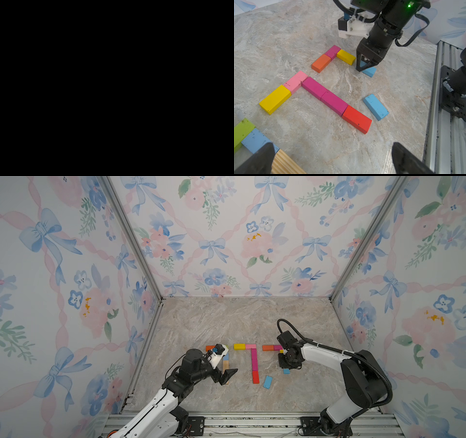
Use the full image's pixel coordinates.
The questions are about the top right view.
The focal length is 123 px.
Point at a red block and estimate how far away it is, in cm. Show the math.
Location: (357, 119)
Opposite edges: (344, 111), (369, 127)
Span in the image = √((369 − 344)² + (127 − 111)²) = 30 px
Actual span ≈ 6.0 cm
Distance = focal length × actual span ÷ span in the image = 123 × 6.0 ÷ 30 = 24.6 cm
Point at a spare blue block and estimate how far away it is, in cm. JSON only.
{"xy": [375, 106], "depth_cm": 29.3}
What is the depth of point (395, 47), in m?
0.49
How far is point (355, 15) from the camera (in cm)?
28.8
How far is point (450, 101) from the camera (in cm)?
34.3
